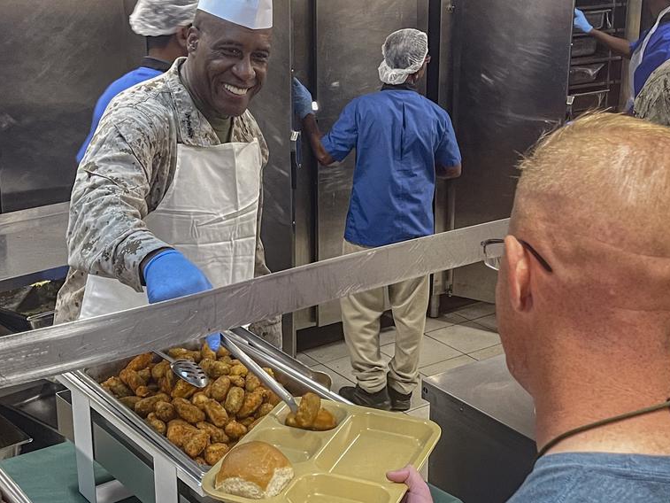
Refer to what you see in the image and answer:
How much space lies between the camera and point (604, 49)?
14.6 feet

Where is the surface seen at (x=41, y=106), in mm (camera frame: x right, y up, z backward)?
(-1245, 614, -3554)

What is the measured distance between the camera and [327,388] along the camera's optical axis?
170 cm

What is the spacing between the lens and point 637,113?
301cm

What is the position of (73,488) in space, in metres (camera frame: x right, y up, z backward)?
(-0.55, -0.50, -1.77)

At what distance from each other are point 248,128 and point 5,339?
1.46 meters

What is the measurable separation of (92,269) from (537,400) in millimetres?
1092

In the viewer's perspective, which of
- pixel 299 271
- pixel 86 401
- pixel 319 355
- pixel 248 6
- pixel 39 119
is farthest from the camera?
pixel 319 355

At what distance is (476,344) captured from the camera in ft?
14.7

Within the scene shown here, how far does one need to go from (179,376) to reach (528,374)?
0.93 m

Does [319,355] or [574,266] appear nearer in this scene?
[574,266]

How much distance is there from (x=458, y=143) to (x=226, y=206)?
257 cm

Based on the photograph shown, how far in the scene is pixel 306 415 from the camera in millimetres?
1536

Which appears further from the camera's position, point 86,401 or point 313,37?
point 313,37

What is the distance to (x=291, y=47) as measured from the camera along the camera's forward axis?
12.3 feet

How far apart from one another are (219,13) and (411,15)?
2.25 meters

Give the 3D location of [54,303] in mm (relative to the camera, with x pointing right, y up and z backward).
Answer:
(-1056, -195, -3155)

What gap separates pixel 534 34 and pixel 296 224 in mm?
1588

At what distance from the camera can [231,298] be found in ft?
3.91

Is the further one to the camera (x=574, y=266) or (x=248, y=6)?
(x=248, y=6)

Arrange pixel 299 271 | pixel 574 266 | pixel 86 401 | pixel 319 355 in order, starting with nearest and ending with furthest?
pixel 574 266, pixel 299 271, pixel 86 401, pixel 319 355

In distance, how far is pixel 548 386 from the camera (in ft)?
3.06

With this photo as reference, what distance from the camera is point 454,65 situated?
4553 mm
